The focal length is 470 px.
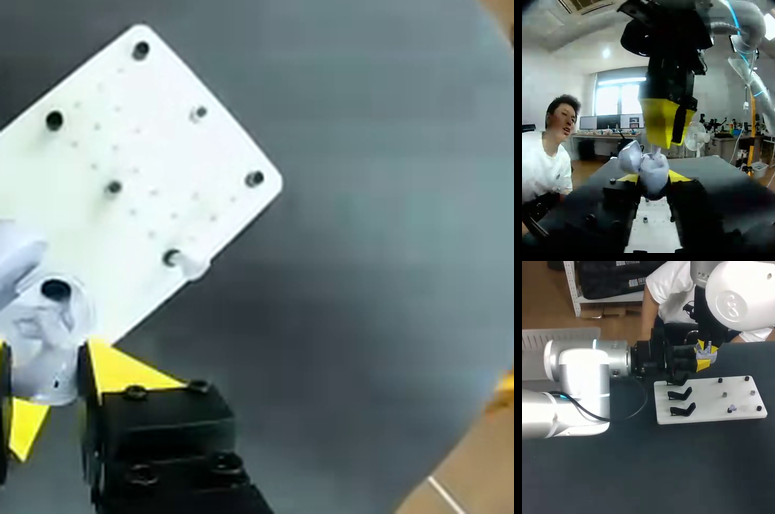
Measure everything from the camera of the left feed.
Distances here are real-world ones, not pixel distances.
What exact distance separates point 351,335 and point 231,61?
233 mm

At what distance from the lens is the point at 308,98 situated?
36.0cm

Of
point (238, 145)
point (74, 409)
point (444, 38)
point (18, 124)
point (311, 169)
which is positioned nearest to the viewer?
point (18, 124)

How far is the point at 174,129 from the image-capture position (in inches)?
12.28

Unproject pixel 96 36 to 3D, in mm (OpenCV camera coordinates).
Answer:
(-108, -159, 297)

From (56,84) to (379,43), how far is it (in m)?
0.289

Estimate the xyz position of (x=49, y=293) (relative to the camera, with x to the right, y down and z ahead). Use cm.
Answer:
(-5.3, 1.0, 11.4)

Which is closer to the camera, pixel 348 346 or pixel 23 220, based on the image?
pixel 23 220

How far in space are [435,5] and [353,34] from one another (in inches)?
5.41

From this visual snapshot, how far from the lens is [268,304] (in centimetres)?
34.8

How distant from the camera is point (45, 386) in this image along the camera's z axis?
0.357 feet

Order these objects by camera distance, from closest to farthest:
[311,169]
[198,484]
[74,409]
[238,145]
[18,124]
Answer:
[198,484], [18,124], [74,409], [238,145], [311,169]

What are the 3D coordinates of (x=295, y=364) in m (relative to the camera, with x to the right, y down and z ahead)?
(0.034, 0.082, 0.359)

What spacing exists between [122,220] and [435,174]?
0.286m

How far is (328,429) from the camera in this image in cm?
37.6

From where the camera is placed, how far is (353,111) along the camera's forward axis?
377 mm

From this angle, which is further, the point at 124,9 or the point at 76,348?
the point at 124,9

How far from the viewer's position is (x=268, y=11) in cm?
34.9

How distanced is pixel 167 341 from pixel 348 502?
9.63 inches

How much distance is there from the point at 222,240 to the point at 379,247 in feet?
0.466

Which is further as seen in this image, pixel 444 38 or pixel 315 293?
pixel 444 38

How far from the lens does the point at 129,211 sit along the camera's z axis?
0.301 meters

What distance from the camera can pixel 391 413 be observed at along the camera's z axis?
1.315ft
